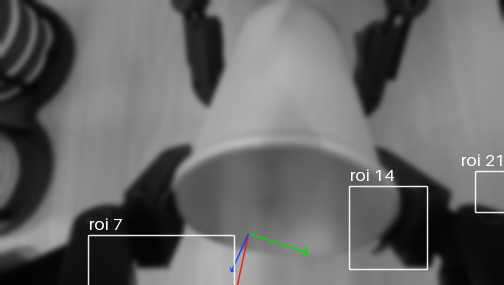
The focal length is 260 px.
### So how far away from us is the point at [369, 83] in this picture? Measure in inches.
3.6

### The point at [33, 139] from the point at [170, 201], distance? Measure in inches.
8.0

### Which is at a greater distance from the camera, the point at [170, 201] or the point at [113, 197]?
point at [113, 197]

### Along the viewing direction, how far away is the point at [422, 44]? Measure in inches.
7.0

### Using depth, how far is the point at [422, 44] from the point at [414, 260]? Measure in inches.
6.5

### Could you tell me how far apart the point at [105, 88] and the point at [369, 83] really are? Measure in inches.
8.2

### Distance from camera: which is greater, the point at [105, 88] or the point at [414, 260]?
point at [105, 88]

